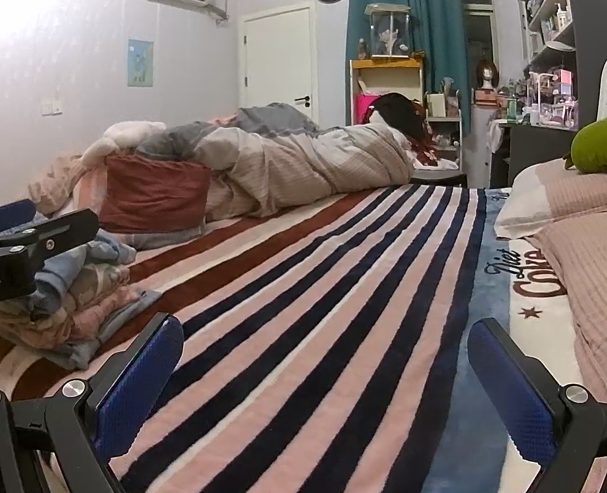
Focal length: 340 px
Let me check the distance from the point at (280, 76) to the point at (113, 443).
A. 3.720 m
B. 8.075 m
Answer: A. 3.720 m
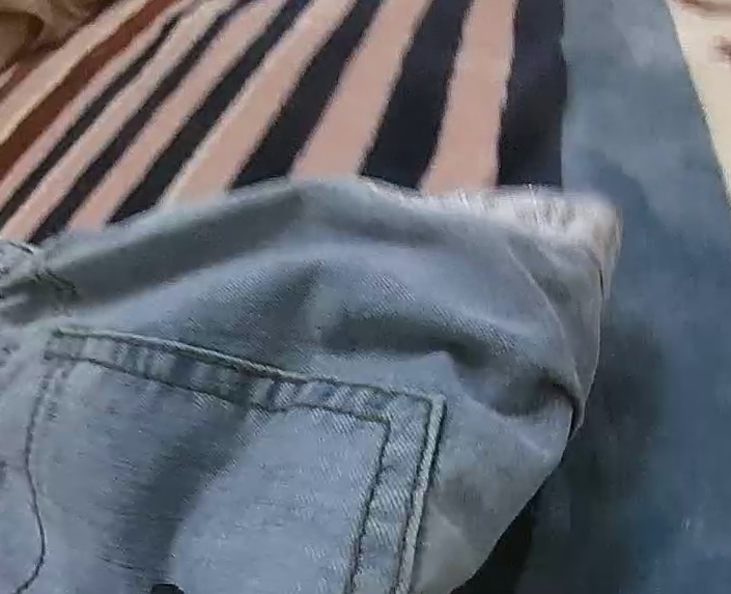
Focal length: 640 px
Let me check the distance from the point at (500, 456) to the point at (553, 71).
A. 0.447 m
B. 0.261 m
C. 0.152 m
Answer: B. 0.261 m
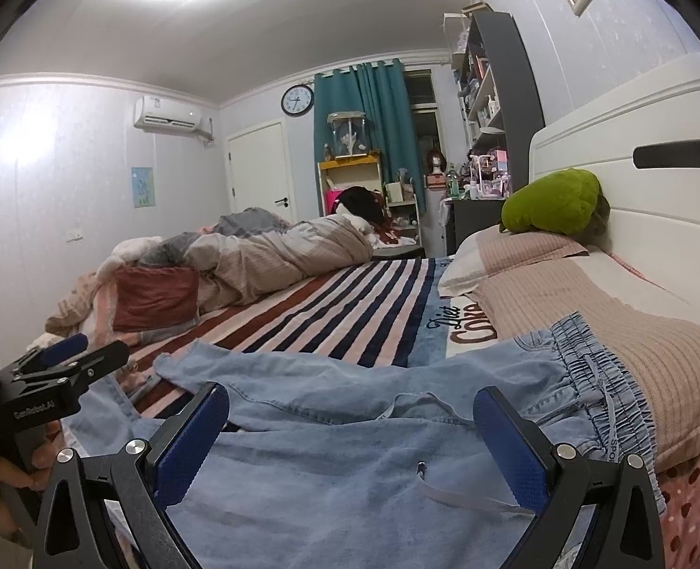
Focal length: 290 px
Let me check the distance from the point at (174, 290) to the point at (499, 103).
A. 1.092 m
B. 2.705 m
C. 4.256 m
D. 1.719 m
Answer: D. 1.719 m
